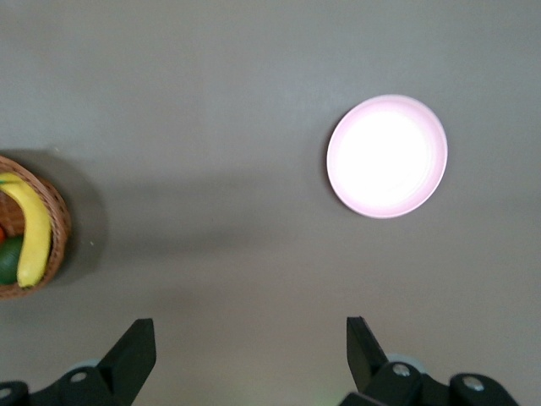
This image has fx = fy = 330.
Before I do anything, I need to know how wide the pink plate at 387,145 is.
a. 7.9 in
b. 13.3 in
a
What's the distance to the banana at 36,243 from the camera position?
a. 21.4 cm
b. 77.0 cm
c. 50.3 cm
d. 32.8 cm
c
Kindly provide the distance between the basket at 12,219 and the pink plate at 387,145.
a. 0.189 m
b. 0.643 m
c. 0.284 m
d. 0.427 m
b
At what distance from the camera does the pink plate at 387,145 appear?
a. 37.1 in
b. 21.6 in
b
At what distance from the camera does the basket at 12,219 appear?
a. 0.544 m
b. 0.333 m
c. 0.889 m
a
